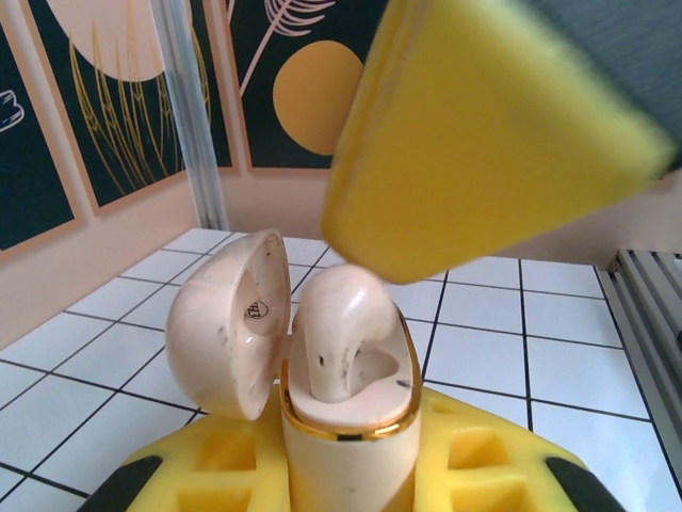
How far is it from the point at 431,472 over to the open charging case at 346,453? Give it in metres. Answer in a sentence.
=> The segment joining the point at 431,472 and the open charging case at 346,453 has a length of 0.014 meters.
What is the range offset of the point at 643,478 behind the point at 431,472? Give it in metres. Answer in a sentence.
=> Along the optical axis, the point at 643,478 is offset behind the point at 431,472 by 0.259 meters.
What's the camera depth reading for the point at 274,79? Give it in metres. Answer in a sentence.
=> From the viewpoint of this photo, the point at 274,79 is 0.710 meters away.
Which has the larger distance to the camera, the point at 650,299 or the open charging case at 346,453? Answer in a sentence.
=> Comparing the open charging case at 346,453 and the point at 650,299, the more distant object is the point at 650,299.
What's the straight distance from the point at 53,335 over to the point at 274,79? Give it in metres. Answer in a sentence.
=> A straight line from the point at 53,335 to the point at 274,79 would be 0.507 meters long.
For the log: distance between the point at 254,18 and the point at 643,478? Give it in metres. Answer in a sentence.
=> A string stretched from the point at 254,18 to the point at 643,478 would measure 0.755 meters.
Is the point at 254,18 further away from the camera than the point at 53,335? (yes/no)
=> yes
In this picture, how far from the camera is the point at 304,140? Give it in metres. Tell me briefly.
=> The point at 304,140 sits 0.742 meters from the camera.
